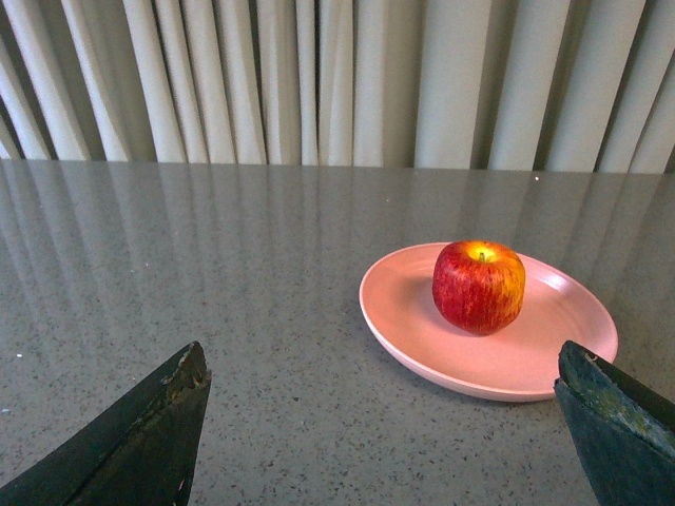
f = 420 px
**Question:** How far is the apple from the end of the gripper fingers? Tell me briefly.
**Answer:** Close to 223 millimetres.

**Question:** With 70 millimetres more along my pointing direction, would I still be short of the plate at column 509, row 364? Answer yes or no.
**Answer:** Yes

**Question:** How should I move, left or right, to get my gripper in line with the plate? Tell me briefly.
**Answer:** Hmm, right.

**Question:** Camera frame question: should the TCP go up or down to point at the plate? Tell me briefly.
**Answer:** Down from the camera's view.

